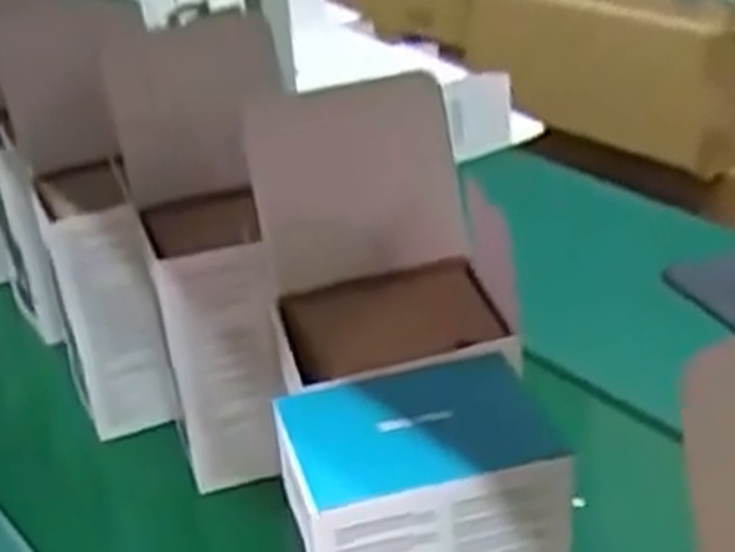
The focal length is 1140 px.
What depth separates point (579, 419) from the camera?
38.39 inches

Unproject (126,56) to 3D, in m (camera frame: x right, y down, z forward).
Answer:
(-0.215, -0.195, 1.024)

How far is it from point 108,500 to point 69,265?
0.837 ft

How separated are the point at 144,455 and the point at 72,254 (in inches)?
8.55

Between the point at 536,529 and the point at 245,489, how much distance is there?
39.0cm

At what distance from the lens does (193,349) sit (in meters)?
0.94

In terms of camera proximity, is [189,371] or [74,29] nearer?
[189,371]

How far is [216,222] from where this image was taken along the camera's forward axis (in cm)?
93.6

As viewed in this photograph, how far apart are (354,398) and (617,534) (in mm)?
424

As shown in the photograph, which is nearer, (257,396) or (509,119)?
(257,396)

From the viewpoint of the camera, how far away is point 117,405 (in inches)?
41.29

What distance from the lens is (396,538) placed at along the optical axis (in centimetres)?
61.7

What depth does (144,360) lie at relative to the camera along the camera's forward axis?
40.52 inches

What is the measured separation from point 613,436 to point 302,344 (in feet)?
1.05

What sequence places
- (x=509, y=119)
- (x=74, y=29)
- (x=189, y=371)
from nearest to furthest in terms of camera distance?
1. (x=189, y=371)
2. (x=74, y=29)
3. (x=509, y=119)

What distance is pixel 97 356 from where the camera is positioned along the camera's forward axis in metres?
1.03

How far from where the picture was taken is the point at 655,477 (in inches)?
38.58

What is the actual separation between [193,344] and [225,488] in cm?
13.9

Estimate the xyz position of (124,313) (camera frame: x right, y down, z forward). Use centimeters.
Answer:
(-21.6, 3.3, 100.3)

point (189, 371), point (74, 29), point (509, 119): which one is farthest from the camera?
point (509, 119)

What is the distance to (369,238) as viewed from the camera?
0.85 meters

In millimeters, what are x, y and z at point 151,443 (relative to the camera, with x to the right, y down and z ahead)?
(-204, 158, 1058)
